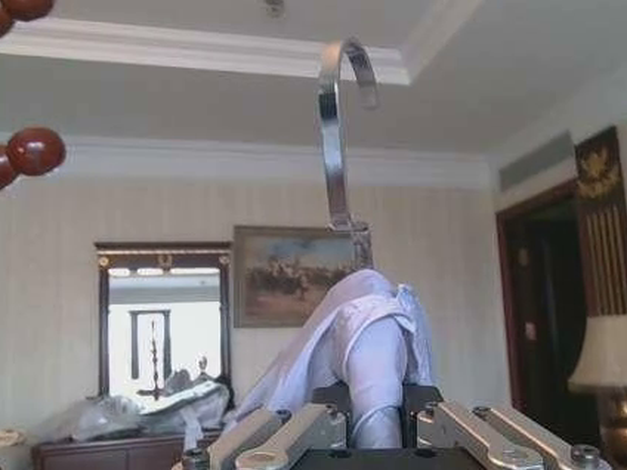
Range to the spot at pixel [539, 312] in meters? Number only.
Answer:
3.73
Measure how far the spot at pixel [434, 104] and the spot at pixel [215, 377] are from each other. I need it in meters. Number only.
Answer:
1.94
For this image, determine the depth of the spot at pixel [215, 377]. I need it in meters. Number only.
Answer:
3.30
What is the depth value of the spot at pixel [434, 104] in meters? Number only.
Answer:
3.14
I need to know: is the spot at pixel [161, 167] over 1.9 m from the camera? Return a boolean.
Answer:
true
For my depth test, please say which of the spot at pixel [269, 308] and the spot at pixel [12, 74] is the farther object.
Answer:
spot at pixel [269, 308]
